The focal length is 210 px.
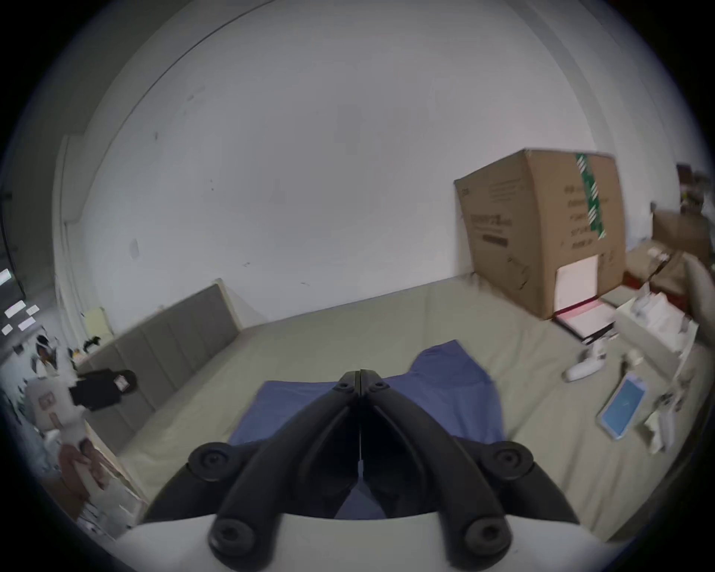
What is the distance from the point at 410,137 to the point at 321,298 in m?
1.00

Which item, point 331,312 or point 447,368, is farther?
point 331,312

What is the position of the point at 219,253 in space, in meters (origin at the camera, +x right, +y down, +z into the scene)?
(-0.898, -0.211, 1.175)

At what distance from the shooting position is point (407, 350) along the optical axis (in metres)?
0.60

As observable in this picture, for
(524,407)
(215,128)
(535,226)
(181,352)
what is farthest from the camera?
(215,128)

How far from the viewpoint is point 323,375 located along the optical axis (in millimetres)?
606

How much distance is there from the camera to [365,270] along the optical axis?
1115mm

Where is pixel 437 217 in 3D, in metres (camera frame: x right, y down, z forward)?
(0.407, -0.354, 0.998)

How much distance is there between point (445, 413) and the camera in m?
0.34

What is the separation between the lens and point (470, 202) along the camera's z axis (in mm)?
832

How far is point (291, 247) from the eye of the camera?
111.8cm

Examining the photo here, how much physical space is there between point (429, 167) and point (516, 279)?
68.8 centimetres

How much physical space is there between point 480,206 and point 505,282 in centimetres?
32.8

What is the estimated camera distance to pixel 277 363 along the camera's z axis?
0.75 m

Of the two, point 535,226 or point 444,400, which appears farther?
point 535,226

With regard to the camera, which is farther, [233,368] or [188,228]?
[188,228]

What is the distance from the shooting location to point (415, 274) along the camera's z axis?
1094 mm

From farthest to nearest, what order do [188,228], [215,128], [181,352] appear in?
[188,228], [215,128], [181,352]

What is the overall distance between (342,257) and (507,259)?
2.561 feet

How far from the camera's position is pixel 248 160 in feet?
3.24

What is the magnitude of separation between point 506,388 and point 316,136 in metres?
1.28

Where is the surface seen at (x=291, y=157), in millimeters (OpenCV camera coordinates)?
(-354, -696, 970)

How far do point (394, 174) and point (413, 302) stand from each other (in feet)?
2.10
